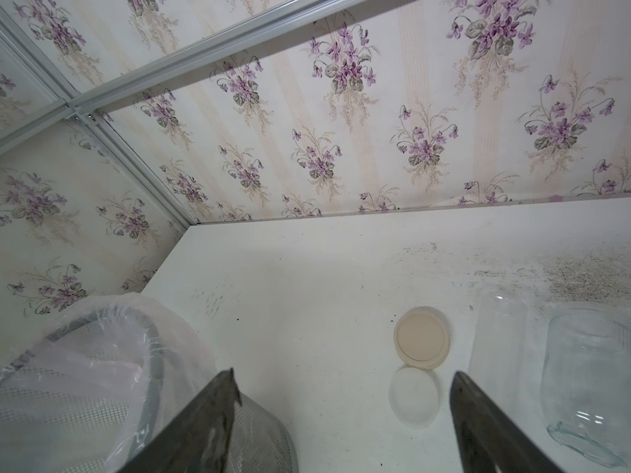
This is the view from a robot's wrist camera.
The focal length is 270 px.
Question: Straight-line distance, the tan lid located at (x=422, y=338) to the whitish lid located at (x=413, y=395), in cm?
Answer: 7 cm

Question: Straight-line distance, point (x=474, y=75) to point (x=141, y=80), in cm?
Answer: 65 cm

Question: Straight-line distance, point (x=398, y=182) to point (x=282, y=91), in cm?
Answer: 31 cm

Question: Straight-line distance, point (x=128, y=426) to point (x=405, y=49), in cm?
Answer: 54 cm

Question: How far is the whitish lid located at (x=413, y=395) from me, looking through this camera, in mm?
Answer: 355 mm

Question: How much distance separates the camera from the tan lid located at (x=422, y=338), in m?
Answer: 0.39 m

